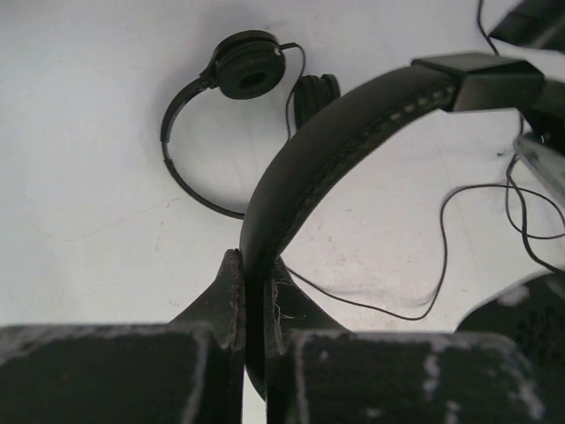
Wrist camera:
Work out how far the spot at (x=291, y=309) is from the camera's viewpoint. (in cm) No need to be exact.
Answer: 9
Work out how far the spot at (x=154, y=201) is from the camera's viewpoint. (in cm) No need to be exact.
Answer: 39
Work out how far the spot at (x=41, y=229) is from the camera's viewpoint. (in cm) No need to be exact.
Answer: 38
